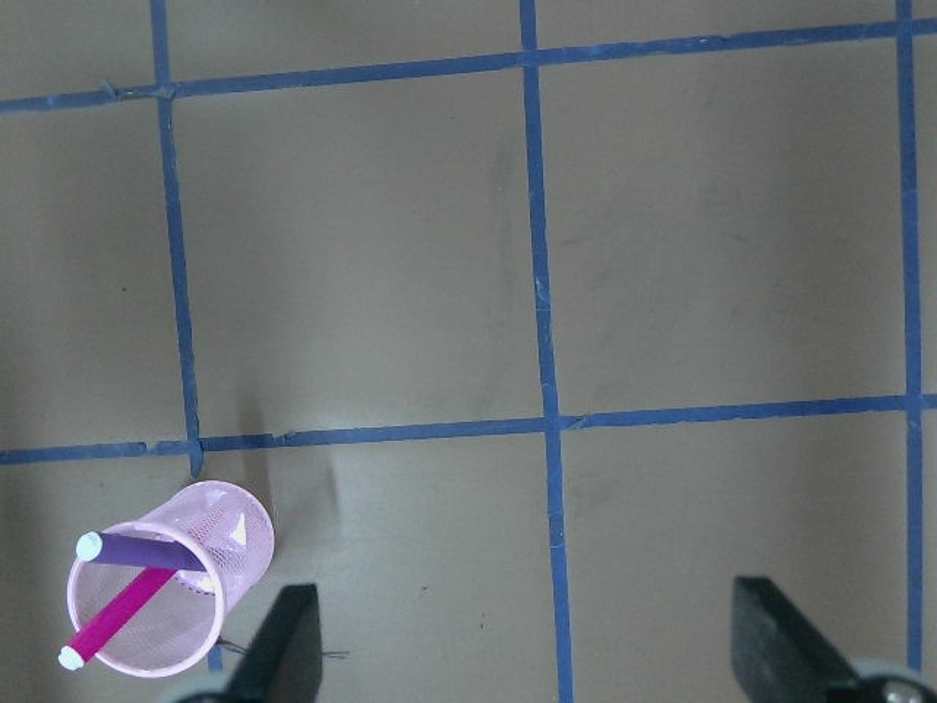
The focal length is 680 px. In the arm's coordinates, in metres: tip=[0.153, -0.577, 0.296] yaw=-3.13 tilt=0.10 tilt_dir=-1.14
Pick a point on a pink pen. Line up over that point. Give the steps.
Pink pen: pixel (90, 640)
Spot straight below the gripper: (511, 431)
Gap right in the picture ≈ -0.221 m
Gap up in the picture ≈ -0.090 m
Picture right, in the arm's axes = (cos(yaw), sin(yaw)) = (cos(-3.13), sin(-3.13)) = (-1.000, -0.012)
Picture up, in the arm's axes = (-sin(yaw), cos(yaw)) = (0.012, -1.000)
Move = gap right × picture right + gap up × picture up = -0.221 × (-1.000, -0.012) + (-0.090) × (0.012, -1.000) = (0.220, 0.093) m
New position = tip + move = (0.153, -0.577) + (0.220, 0.093) = (0.373, -0.484) m
Length of the move = √(0.220² + 0.093²) = 0.239 m
Lined up to begin with (within 0.02 m)? 0.239 ≥ 0.02, so no
